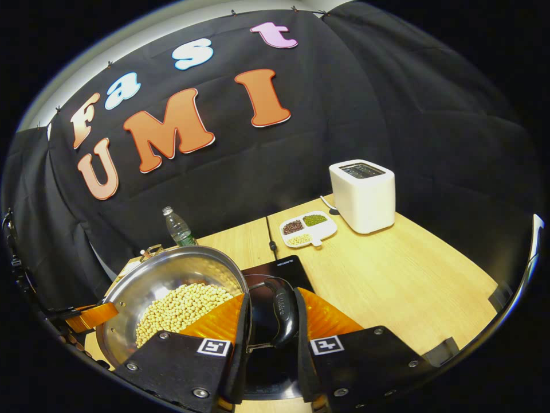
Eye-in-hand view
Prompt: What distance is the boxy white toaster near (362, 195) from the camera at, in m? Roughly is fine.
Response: 0.38 metres

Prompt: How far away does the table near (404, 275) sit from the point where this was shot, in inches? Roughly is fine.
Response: 11 inches

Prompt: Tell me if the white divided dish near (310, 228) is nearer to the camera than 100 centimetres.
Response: yes

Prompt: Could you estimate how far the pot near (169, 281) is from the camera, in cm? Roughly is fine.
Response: 24 centimetres

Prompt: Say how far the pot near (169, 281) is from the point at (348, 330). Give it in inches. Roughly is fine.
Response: 11 inches

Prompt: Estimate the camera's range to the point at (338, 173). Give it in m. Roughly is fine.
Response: 0.48 metres

